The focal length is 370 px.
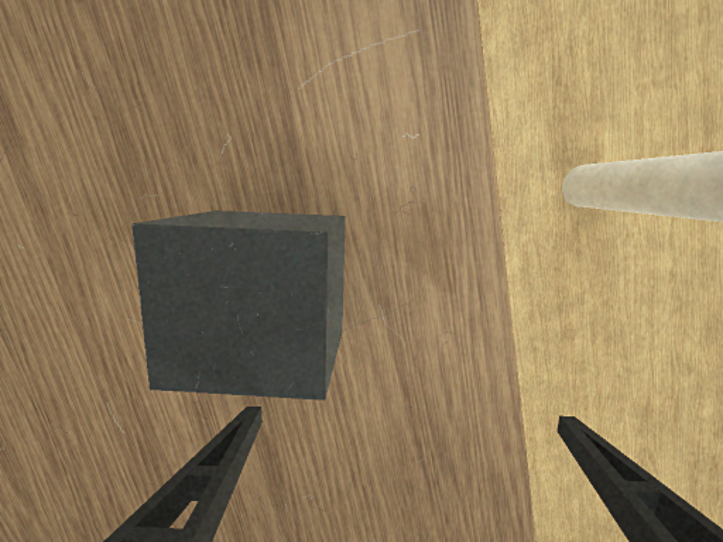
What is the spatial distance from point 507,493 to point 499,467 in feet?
0.06

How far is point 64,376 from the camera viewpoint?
20.9 centimetres

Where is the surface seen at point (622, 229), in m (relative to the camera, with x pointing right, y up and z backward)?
(0.585, 0.093, -0.822)

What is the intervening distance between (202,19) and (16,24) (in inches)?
3.44

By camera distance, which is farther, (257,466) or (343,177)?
(257,466)

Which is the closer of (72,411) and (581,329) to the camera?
(72,411)

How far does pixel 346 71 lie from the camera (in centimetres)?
16.6

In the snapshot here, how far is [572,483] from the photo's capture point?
38.49 inches

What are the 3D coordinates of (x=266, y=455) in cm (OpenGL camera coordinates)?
(-5.6, -10.8, -21.5)

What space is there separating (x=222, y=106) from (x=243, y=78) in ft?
0.05

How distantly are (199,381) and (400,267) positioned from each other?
0.339 ft

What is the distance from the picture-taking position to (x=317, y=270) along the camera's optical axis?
120mm

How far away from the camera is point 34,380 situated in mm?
211

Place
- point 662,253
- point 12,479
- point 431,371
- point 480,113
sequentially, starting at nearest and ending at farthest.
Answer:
point 480,113 < point 431,371 < point 12,479 < point 662,253

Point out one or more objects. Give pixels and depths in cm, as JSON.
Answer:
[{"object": "box", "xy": [242, 302], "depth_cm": 12.4}]

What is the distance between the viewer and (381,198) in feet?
0.58

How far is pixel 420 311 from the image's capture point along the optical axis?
0.625 feet

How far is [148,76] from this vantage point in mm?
170
